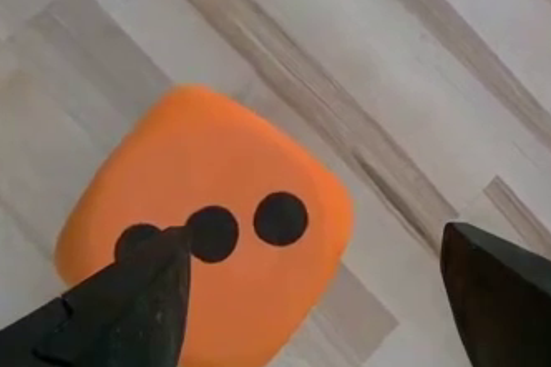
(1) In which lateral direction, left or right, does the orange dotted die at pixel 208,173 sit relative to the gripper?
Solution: left
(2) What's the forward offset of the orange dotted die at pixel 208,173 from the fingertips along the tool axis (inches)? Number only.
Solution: 2.4
